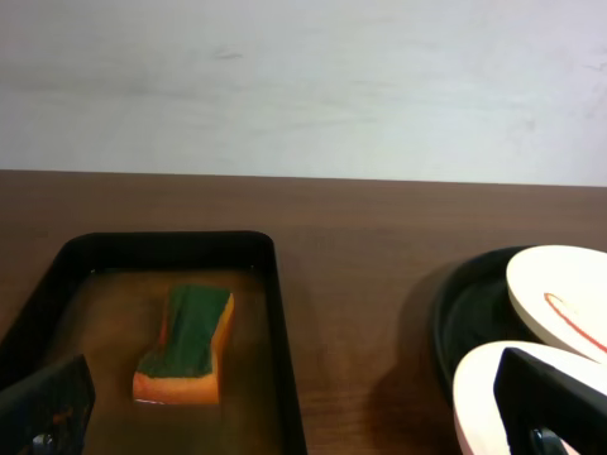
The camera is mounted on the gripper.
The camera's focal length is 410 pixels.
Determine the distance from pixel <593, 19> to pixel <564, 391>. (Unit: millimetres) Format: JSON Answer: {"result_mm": 666}
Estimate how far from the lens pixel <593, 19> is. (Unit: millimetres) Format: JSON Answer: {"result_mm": 554}
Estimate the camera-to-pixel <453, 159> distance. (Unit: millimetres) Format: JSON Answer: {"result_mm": 640}
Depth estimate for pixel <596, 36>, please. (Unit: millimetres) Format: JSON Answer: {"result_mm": 566}
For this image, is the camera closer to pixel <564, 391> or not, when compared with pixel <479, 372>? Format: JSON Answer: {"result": true}
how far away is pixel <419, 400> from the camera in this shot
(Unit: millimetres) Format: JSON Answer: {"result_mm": 292}
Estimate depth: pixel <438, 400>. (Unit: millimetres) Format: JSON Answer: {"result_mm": 293}
